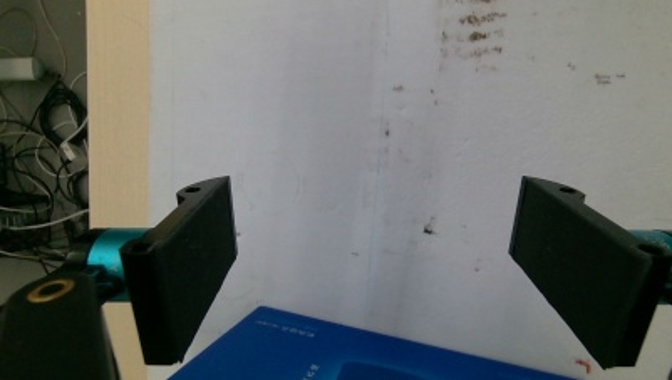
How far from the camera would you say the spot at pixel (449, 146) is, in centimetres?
25.0 centimetres.
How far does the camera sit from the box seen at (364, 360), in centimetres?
24.0 centimetres.
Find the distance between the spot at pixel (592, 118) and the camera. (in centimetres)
22.4 centimetres.
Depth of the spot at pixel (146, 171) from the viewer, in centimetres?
34.2 centimetres.
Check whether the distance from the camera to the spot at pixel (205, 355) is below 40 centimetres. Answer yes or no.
Yes.
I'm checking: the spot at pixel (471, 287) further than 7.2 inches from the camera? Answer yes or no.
Yes.
